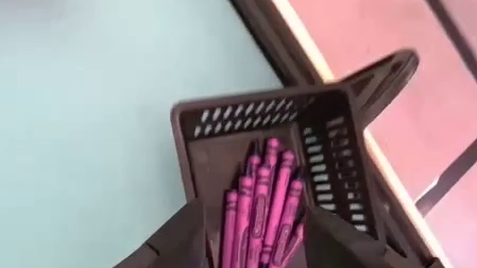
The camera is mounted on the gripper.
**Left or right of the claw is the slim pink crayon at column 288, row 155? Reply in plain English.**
Confirmed: right.

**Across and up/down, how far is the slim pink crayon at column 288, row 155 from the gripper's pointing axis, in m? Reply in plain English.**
The in-plane displacement from the gripper axis to the slim pink crayon at column 288, row 155 amounts to 0.033 m to the right and 0.025 m down.

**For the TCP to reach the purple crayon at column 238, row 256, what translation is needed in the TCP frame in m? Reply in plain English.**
0.003 m to the left, 0.080 m down and 0.091 m forward to reach the purple crayon at column 238, row 256.

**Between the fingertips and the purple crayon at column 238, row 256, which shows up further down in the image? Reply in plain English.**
In the image, the purple crayon at column 238, row 256 appears further down.

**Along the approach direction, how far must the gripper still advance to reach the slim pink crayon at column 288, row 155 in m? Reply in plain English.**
Roughly 0.131 m.

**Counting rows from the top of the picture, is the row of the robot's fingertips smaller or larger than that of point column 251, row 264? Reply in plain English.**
The row number is smaller for the robot's fingertips.

